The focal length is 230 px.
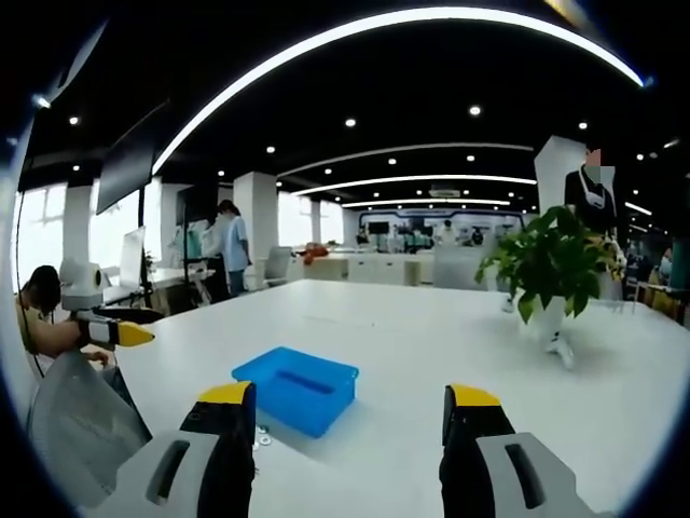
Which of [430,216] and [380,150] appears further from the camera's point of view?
[430,216]

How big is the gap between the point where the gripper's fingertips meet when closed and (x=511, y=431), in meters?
0.096

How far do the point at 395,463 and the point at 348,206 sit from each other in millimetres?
5532

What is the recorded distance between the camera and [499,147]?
2701 millimetres

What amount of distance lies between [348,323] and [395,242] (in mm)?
4748

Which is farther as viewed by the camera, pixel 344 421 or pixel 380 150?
pixel 380 150

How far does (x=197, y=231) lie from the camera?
1650mm

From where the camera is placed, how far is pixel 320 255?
3341mm

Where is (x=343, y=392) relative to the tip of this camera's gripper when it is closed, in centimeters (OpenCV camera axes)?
(-1.0, 9.5, 15.2)

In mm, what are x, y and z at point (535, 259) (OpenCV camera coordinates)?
(402, -34, 366)

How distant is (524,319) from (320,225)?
16.937ft

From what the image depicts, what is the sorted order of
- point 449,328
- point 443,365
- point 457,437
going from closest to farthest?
point 457,437 → point 443,365 → point 449,328

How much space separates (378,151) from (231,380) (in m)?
3.988

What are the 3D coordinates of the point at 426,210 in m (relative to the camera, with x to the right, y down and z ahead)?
(1.834, -1.498, 4.956)

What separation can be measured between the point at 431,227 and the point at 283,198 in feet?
11.396

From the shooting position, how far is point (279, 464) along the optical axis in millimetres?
188

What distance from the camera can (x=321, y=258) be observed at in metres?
3.200

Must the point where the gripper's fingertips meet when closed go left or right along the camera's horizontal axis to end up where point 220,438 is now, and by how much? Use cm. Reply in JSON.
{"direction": "left", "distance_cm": 6.4}

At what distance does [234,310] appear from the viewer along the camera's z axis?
78.1cm

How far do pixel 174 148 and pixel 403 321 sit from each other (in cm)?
325.2

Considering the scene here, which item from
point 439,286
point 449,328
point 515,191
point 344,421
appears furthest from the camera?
point 515,191

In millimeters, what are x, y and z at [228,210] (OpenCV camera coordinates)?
(-1289, -690, 2142)

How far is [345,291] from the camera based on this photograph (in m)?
1.063

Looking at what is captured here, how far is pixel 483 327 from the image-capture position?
0.564 m

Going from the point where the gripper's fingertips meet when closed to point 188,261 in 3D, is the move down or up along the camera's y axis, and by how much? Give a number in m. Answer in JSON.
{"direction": "up", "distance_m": 0.175}

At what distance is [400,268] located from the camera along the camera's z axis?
2691mm
